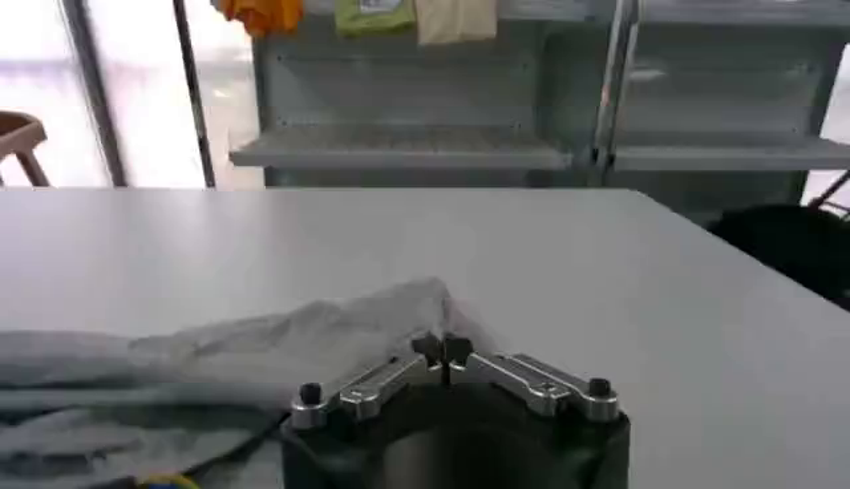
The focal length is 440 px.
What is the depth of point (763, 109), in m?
1.507
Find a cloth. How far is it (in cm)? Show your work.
Pixel: (456, 20)
Opposite edges: (417, 22), (496, 22)
Span in pixels = 496 - 417 = 79 px
True span ≈ 18.7 cm
Depth = focal length · true span / span in pixels = 440 · 18.7 / 79 = 104.2 cm
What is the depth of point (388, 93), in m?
1.449
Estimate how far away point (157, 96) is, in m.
1.650
